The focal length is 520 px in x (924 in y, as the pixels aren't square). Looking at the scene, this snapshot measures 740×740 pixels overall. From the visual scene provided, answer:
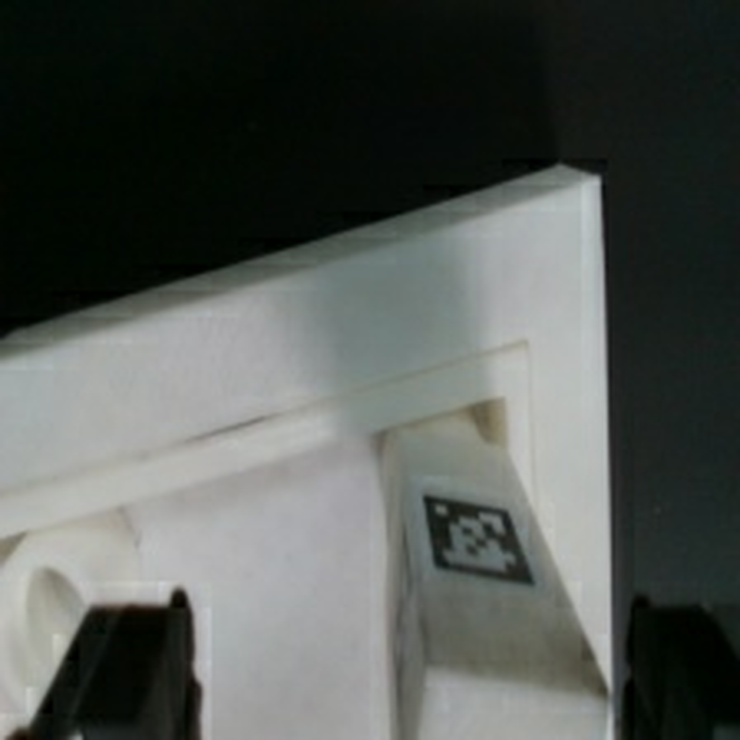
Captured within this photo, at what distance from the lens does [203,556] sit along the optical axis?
0.166 meters

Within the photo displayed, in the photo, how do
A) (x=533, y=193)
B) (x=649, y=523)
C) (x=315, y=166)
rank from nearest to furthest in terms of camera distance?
(x=533, y=193) < (x=315, y=166) < (x=649, y=523)

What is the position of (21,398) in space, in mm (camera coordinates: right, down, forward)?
(-88, 5, 130)

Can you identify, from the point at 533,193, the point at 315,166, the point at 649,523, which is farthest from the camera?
the point at 649,523

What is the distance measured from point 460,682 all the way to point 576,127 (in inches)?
4.13

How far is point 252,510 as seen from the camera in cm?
16.4

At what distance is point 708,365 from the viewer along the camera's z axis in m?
0.164

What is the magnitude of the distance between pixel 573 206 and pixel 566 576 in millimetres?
56

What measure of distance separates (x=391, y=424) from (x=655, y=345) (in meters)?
0.089

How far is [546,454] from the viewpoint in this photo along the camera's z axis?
0.136 m

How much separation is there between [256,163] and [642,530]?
0.458 feet

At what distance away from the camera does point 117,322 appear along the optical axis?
0.426 feet

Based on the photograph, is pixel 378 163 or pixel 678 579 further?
pixel 678 579

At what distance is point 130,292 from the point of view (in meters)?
0.154

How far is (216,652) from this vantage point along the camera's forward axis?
17.2cm

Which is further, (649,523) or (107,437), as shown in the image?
(649,523)

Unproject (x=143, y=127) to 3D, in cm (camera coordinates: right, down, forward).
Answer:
(-6.5, -3.7, 14.7)

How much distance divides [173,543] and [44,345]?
0.173ft

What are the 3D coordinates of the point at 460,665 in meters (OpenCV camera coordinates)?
(0.014, 0.028, 0.085)

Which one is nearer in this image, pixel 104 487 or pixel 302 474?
pixel 104 487

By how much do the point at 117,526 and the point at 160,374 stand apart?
0.154 feet

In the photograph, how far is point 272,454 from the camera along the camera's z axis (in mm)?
135

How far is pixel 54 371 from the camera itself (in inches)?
5.09
